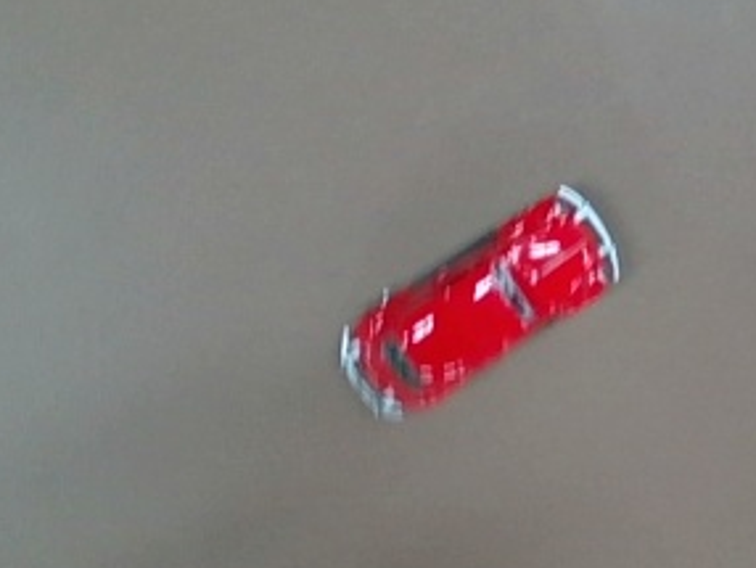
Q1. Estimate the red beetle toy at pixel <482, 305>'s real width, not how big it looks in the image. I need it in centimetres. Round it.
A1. 4 cm

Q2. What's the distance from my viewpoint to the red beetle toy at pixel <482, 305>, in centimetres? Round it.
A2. 40 cm

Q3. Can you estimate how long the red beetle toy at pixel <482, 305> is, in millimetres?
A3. 124 mm

